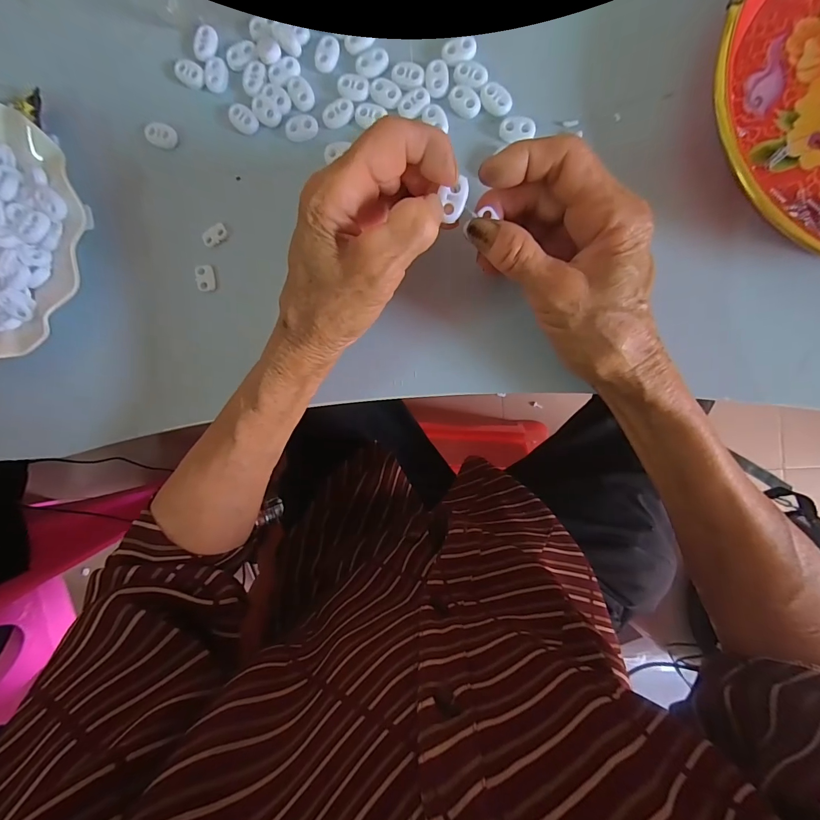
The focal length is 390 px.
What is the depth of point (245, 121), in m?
0.266
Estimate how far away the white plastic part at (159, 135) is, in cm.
27.3
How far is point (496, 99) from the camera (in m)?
0.245
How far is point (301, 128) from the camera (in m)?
0.263
